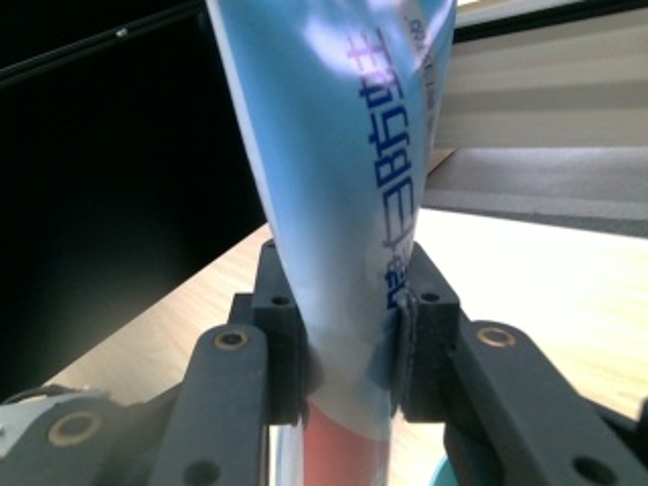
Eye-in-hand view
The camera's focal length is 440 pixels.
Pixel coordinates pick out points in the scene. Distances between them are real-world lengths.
Input: Estimate the distance that separates the point at (189, 302) and the point at (102, 286). A rough figure will do. Spell it out.
Output: Twenty-nine inches
Input: Between the point at (150, 381) and the point at (11, 262), how far is it? A rough figure will do. Spell it out.
Output: Thirty-two inches
Input: Work out how far the point at (531, 179) is from the camera's viewpoint. A rough figure will do. Spell it out.
Output: Seventy-one inches
Input: What's the distance from my viewpoint to the point at (150, 381)? A rough figure will do. Spell it out.
Output: Nineteen inches
Input: Is the camera closer to the point at (136, 53) than to the point at (189, 302)? (yes/no)
Output: No
Input: Compute the depth of the point at (11, 262) in camera coordinates. A rough figure will do. Spell it out.
Output: Forty-one inches
